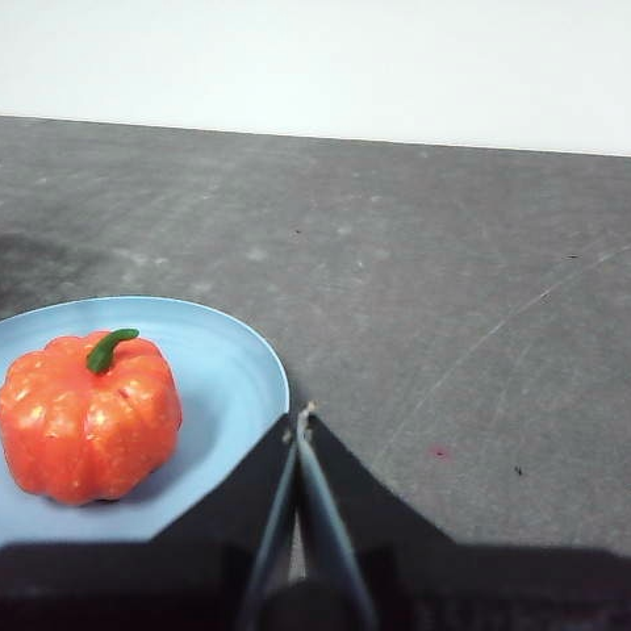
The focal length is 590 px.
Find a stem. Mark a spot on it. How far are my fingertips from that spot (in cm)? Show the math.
Where the fingertips would meet: at (297, 428), depth: about 13.4 cm
Stem: at (99, 360), depth: about 25.6 cm
Ahead = object depth - fingertip depth = 25.6 - 13.4 = 12.2 cm
Right of the fingertips: about -8.6 cm
Down from the fingertips: about -0.6 cm
Distance = sqrt(ahead^2 + right^2 + down^2) = sqrt(12.2^2 + (-8.6)^2 + (-0.6)^2) = 14.9 cm
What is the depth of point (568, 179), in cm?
62.1
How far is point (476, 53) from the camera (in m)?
0.668
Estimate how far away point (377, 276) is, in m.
0.447
